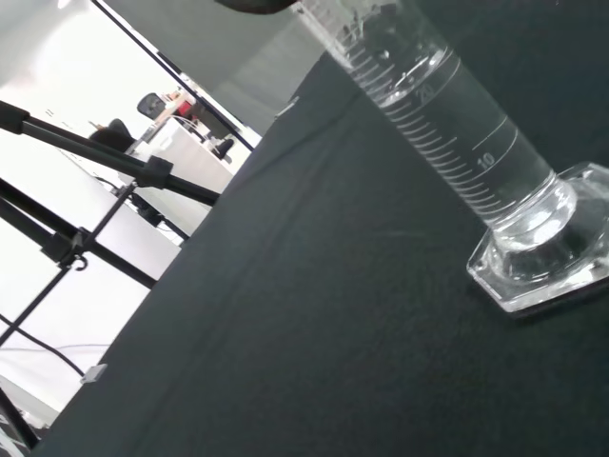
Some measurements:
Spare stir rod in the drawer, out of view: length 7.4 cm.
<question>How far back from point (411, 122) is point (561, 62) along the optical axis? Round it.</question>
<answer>0.12 metres</answer>
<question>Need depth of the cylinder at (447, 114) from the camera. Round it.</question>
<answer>0.16 metres</answer>
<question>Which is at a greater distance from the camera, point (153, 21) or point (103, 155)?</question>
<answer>point (153, 21)</answer>
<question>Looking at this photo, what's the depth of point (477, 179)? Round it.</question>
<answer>0.17 metres</answer>
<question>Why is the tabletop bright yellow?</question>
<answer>It isn't yellow, the tabletop is dark, close to black.</answer>
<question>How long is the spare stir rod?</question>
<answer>The spare stir rod is 7.4 cm long.</answer>
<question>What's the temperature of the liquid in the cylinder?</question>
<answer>Can't tell from a photo.</answer>
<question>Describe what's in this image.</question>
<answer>A clear graduated cylinder partly filled with clear liquid stands on a dark surface, with black tripod-like poles and a bright, cluttered room in the background.</answer>
